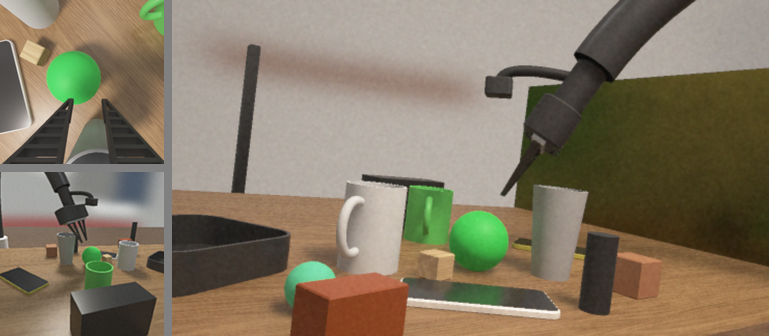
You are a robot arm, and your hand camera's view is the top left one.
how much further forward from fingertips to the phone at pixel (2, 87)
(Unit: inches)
~3.4 in

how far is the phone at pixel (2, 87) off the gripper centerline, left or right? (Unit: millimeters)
Left: 142 mm

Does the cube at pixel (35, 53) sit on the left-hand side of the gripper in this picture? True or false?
True

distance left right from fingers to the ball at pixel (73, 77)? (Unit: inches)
Left: 0.6 in

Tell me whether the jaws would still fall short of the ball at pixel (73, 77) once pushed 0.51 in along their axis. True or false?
True

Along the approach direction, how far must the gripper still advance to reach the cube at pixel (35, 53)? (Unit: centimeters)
~8.9 cm

